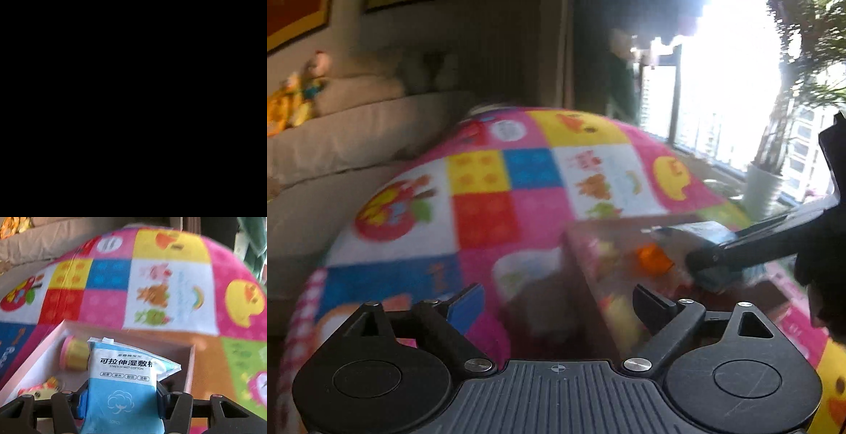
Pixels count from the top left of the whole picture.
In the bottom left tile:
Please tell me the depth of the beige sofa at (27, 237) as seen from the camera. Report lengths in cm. 110.0 centimetres, roughly.
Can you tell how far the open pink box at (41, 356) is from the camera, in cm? It's about 23.0 centimetres away.
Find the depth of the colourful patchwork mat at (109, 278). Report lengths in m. That's 0.415 metres.
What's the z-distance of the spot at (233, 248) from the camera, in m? I'd estimate 0.877 metres.
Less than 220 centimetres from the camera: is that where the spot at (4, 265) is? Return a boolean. True
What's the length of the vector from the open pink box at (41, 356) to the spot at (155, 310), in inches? Estimated: 9.7 inches.
